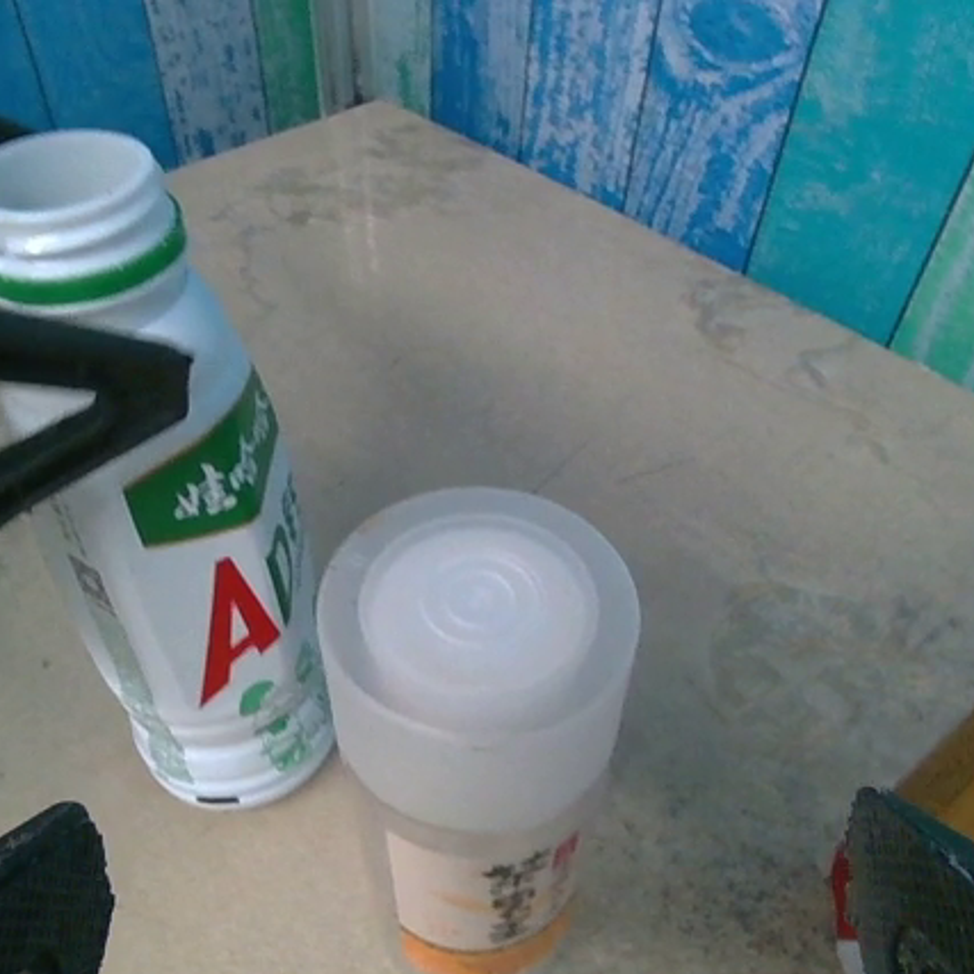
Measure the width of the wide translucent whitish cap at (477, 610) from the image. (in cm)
around 5.3 centimetres

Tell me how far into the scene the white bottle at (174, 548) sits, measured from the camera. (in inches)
around 7.9 inches

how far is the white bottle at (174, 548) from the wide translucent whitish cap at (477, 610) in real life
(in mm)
around 81 millimetres

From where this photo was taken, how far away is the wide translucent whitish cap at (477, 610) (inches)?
around 6.2 inches

